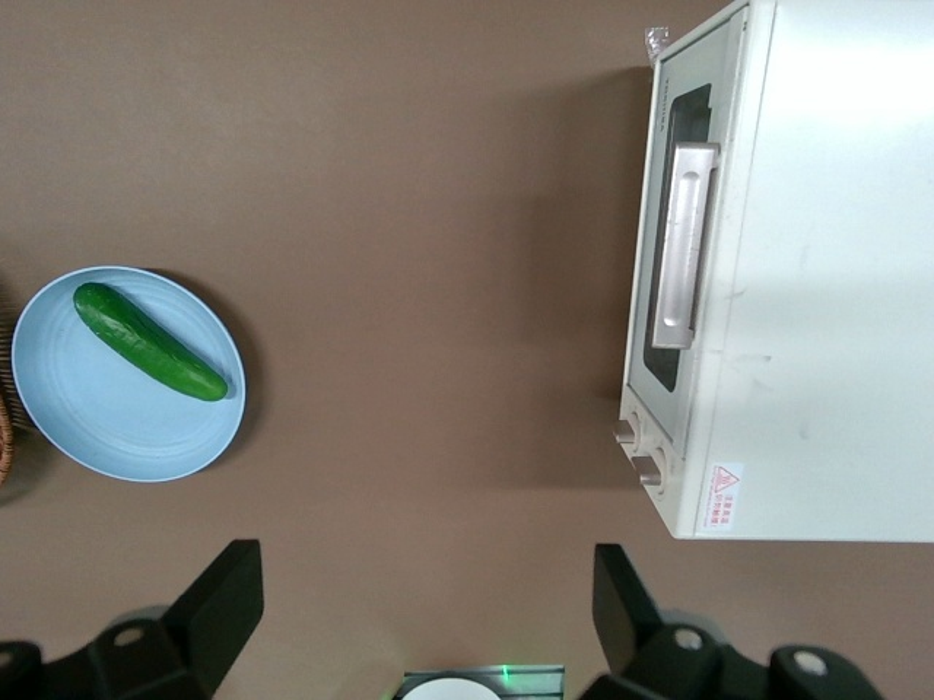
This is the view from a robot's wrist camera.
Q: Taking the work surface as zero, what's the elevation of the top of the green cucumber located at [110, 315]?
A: Its top is 1.7 inches up.
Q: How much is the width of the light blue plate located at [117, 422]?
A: About 8.8 inches.
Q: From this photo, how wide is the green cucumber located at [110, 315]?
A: Approximately 1.7 inches.
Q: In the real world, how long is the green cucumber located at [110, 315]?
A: About 6.3 inches, I think.
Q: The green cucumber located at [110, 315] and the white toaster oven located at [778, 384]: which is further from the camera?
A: The green cucumber is the farther one.
